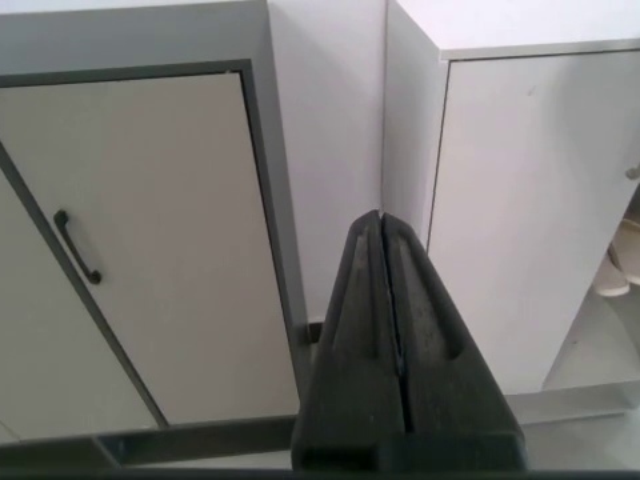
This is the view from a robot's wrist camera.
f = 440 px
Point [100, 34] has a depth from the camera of 559 mm.
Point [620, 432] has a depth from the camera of 971 mm.
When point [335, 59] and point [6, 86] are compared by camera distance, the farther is point [335, 59].
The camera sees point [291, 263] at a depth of 782 mm.
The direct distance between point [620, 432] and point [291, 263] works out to 870 mm.
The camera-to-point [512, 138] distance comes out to 498 mm.
